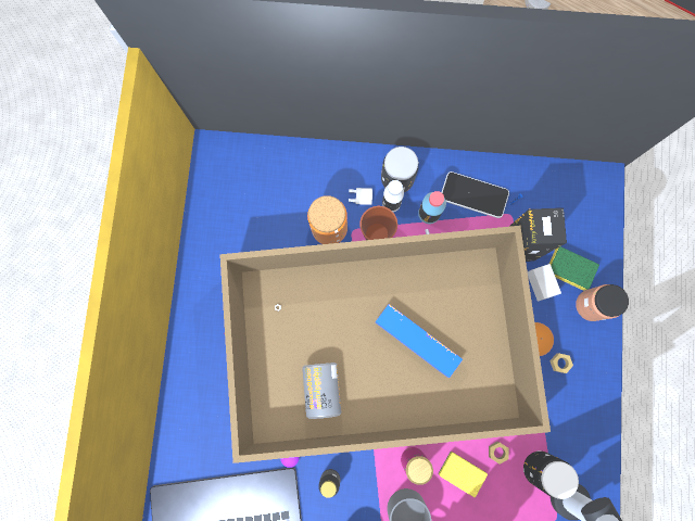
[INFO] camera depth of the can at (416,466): 1.2 meters
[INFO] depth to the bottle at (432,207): 1.3 meters
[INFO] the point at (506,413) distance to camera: 1.3 meters
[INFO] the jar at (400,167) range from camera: 1.3 meters
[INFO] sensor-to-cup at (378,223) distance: 1.4 meters
